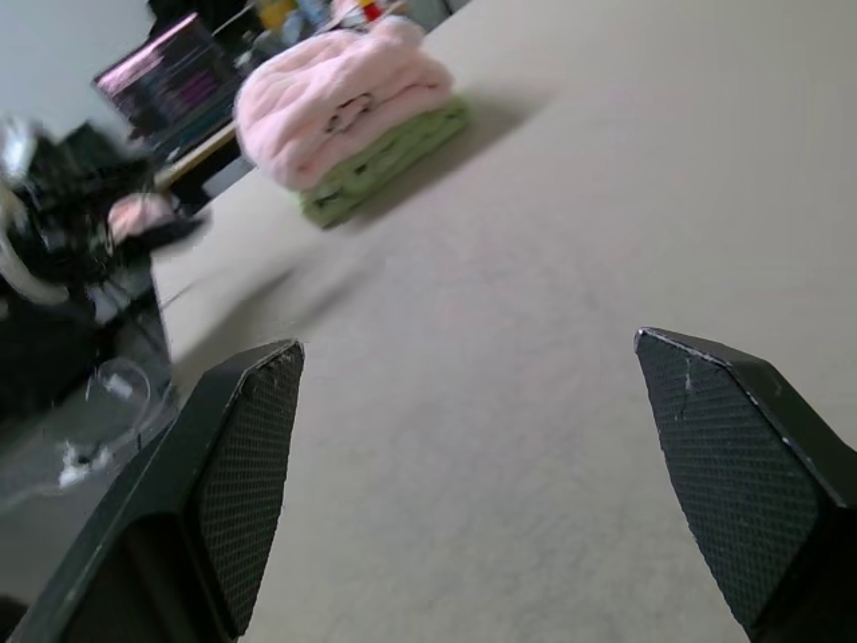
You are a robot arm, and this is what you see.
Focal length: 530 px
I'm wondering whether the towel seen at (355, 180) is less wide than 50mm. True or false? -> True
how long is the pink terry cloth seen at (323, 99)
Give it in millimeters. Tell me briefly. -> Probably 160mm.
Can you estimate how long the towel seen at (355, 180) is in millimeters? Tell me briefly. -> Approximately 159mm.
